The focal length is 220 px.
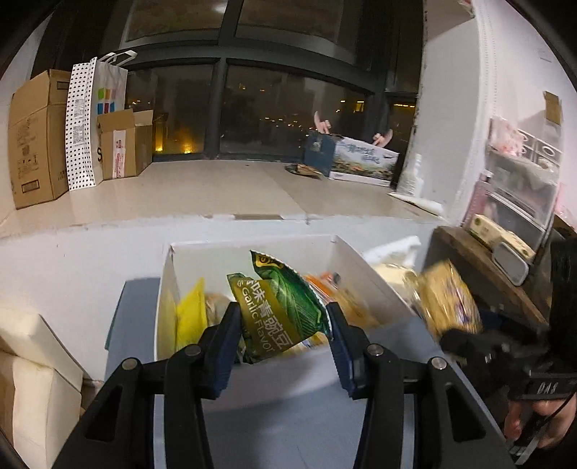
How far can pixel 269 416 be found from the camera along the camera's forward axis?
217mm

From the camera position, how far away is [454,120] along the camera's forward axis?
497 millimetres

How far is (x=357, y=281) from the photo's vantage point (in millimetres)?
346

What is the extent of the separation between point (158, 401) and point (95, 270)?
30.5 centimetres

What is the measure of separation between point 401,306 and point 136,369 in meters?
0.289

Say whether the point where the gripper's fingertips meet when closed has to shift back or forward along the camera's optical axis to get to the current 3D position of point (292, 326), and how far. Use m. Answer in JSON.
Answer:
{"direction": "back", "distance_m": 0.021}

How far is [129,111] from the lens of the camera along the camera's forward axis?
0.413 m

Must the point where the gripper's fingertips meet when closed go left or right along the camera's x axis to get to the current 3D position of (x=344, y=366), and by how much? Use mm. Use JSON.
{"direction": "right", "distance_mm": 24}

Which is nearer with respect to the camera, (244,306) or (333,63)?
(244,306)

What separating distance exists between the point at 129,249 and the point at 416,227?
710 millimetres

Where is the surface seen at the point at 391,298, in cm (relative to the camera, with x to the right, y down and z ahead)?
(14.7, 6.7, 27.5)

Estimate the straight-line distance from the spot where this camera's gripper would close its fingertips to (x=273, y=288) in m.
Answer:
0.016

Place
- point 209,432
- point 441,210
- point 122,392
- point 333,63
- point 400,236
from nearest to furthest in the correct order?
point 122,392
point 209,432
point 400,236
point 441,210
point 333,63

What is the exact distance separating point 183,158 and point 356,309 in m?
0.822

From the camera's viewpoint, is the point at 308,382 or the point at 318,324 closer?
the point at 318,324

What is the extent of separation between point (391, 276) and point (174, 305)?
0.366 meters

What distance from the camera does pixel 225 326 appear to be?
9.8 cm

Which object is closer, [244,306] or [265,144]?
[244,306]

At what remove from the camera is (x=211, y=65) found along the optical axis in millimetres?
594

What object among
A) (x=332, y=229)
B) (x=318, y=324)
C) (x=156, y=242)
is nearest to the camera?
(x=318, y=324)

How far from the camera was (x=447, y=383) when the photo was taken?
50 mm

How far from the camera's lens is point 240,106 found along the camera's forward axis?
73.4 cm

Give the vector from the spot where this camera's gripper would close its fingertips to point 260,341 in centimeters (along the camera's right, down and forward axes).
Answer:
(-1.2, 1.3, -2.2)

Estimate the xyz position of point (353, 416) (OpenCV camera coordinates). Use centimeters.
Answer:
(9.2, 22.2, 22.2)

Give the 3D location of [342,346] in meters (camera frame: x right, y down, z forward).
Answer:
(0.024, 0.040, 0.085)

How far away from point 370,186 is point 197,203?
639 millimetres

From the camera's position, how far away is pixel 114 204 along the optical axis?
36.8 centimetres
